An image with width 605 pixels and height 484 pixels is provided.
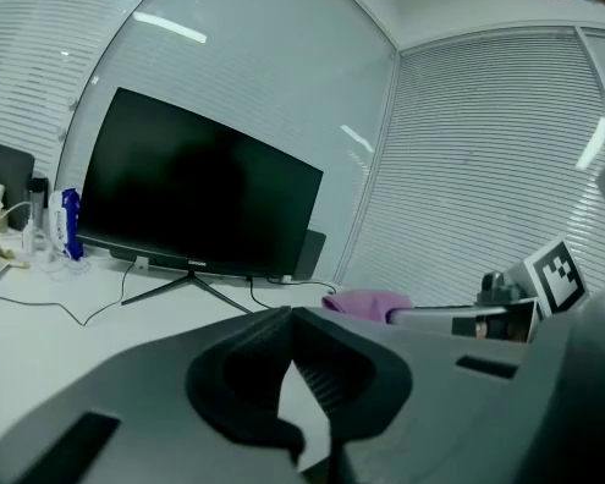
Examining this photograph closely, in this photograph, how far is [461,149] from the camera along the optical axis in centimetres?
64.5

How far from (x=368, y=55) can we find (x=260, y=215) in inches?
45.24

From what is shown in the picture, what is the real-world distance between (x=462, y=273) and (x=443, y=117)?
77.0cm

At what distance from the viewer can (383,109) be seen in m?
0.914

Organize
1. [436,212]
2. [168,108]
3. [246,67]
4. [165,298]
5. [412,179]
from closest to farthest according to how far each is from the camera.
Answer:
[168,108], [165,298], [246,67], [436,212], [412,179]

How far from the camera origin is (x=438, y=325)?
0.130 m

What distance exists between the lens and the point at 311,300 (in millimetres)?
727

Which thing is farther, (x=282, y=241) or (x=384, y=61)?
(x=384, y=61)

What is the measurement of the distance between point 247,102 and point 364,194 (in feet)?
2.479

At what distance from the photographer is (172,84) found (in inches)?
14.51

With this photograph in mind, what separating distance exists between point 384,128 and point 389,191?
0.402 m

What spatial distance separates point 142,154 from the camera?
295mm

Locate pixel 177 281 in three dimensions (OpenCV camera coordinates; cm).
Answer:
(-35.3, 12.1, 46.4)

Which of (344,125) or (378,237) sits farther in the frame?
(378,237)

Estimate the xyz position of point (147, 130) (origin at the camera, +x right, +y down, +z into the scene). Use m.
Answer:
(-0.341, -0.238, 0.284)

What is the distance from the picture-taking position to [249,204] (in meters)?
0.477

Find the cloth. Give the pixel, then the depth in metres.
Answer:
[367, 303], 0.174 metres

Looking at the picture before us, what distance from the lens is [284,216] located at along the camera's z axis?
54.9cm
